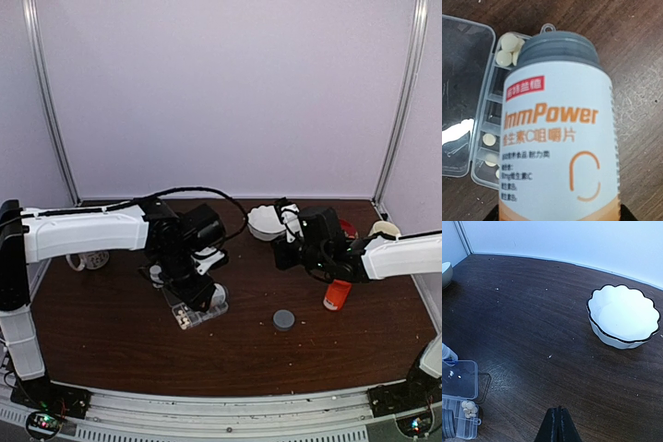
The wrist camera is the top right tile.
> The white bottle located at (558, 141) — depth? (in cm) Just the number.
6.6
> For the surface at (486, 98) and the surface at (524, 95), which is farther from the camera?
surface at (486, 98)
> How much distance separates the camera from the surface at (450, 2)? (in cm) Just the number.
14.2
> From where the camera stands, is the surface at (543, 127) or the surface at (482, 99) closer?
surface at (543, 127)
> The surface at (577, 198) — depth? (in cm) Just the number.
6.0
> Along the viewing direction, how far away is the surface at (567, 161)? (in cm) Just the number.
6.4
